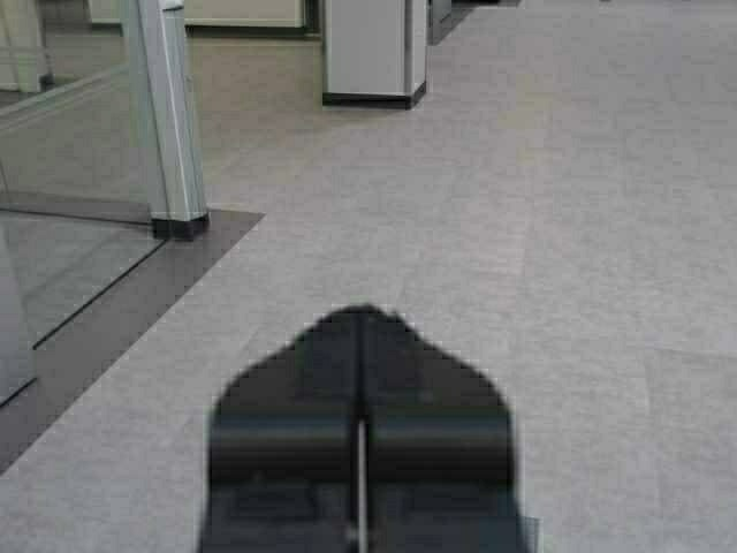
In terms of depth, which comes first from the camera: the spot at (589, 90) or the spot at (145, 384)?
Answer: spot at (145, 384)
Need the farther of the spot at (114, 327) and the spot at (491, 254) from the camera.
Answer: spot at (491, 254)
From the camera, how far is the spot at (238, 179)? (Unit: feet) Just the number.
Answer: 10.7
